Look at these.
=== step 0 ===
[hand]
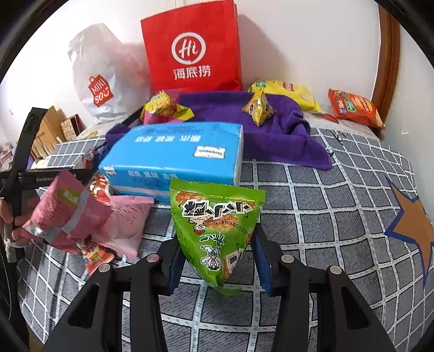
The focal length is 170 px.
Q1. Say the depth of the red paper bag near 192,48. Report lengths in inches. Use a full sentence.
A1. In this image, the depth of the red paper bag near 192,48 is roughly 11.1 inches.

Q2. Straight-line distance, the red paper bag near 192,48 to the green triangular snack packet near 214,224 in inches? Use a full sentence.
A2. The actual distance between the red paper bag near 192,48 and the green triangular snack packet near 214,224 is close to 15.2 inches.

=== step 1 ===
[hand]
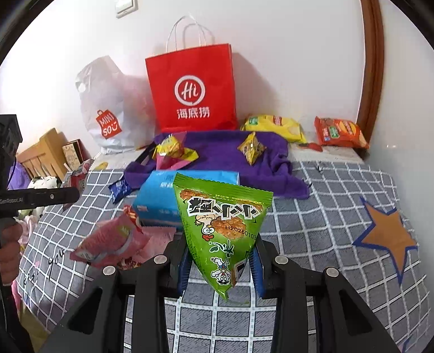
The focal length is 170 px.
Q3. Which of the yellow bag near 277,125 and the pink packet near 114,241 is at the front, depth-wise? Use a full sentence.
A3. For the yellow bag near 277,125 versus the pink packet near 114,241, closer to the camera is the pink packet.

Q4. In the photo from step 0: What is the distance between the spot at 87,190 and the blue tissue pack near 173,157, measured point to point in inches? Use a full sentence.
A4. The spot at 87,190 and the blue tissue pack near 173,157 sit about 3.4 inches from each other.

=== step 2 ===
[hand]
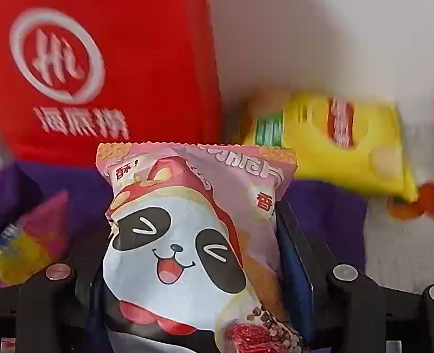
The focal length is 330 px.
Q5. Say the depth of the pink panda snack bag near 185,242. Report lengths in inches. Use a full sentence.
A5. The pink panda snack bag near 185,242 sits 3.1 inches from the camera.

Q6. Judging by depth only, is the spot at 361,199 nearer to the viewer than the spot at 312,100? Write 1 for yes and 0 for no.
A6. 1

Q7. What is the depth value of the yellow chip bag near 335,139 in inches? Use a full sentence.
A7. Relative to the camera, the yellow chip bag near 335,139 sits at a depth of 11.9 inches.

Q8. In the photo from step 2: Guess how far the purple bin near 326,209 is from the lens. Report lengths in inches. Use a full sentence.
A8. The depth at the purple bin near 326,209 is 10.7 inches.

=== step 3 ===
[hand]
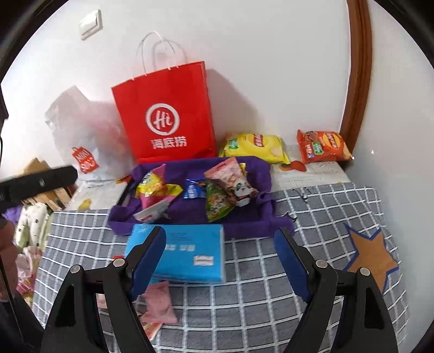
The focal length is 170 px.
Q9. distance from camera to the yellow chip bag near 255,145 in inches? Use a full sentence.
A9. Seen from the camera, the yellow chip bag near 255,145 lies at a depth of 17.4 inches.

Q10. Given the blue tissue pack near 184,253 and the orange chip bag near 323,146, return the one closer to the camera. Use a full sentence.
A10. Between the blue tissue pack near 184,253 and the orange chip bag near 323,146, the lens is nearest to the blue tissue pack.

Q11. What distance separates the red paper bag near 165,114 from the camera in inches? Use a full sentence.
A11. In this image, the depth of the red paper bag near 165,114 is roughly 13.8 inches.

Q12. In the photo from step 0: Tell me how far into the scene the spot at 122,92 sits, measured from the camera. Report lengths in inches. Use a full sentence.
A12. The distance from the camera to the spot at 122,92 is 13.5 inches.

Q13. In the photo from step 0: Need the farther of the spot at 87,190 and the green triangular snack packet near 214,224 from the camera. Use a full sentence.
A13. Looking at the spot at 87,190 and the green triangular snack packet near 214,224, the one further back is the spot at 87,190.

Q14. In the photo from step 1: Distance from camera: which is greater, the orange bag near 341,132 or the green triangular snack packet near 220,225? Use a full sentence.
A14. Of the orange bag near 341,132 and the green triangular snack packet near 220,225, the one farther from the camera is the orange bag.

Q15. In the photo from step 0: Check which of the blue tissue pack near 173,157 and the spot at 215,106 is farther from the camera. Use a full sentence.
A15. Out of the blue tissue pack near 173,157 and the spot at 215,106, the one further from the camera is the spot at 215,106.

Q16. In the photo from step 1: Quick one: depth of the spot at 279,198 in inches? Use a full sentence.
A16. The spot at 279,198 has a depth from the camera of 11.5 inches.

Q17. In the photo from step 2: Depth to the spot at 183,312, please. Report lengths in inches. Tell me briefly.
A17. The depth at the spot at 183,312 is 2.7 inches.

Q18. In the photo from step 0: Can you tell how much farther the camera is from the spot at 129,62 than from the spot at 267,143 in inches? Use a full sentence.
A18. Compared with the spot at 267,143, the spot at 129,62 is farther from the lens by 4.6 inches.

